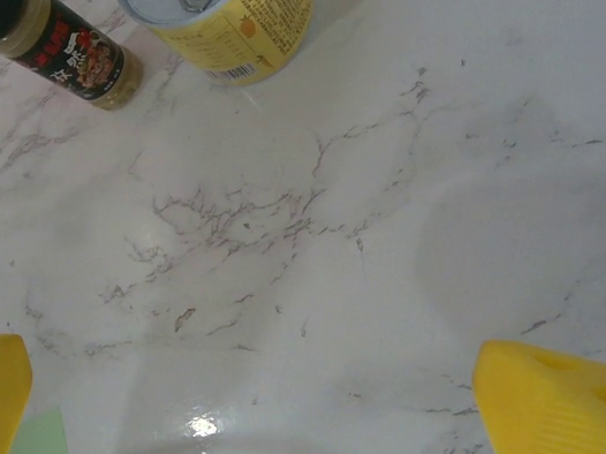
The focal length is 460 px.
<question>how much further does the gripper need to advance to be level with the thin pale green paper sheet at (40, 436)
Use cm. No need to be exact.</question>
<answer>9cm in the pointing direction.</answer>
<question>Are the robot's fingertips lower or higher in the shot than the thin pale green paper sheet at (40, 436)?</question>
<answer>In the shot, the robot's fingertips appear higher than the thin pale green paper sheet at (40, 436).</answer>
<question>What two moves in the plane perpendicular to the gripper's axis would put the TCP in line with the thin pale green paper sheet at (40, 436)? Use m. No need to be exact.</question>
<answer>Move the gripper 0.11m left and 0.15m down.</answer>
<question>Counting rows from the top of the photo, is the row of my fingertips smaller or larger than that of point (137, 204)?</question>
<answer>The row number is larger for the fingertips.</answer>
